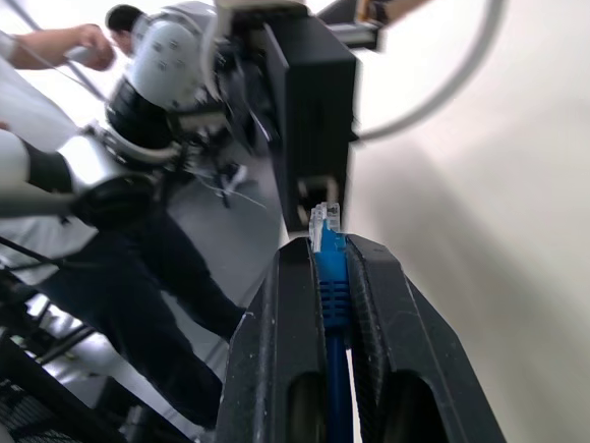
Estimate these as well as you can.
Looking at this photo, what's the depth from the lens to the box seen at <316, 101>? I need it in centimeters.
11.7 cm
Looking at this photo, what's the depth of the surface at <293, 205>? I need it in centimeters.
14.4 cm
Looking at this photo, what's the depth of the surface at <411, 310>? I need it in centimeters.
6.8 cm
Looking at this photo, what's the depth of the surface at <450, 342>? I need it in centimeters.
6.5 cm
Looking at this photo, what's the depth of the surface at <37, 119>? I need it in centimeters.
80.3 cm
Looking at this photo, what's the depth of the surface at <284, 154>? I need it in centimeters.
12.6 cm
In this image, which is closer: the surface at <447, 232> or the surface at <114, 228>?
the surface at <447, 232>
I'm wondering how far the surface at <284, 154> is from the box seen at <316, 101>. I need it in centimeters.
1.9 cm
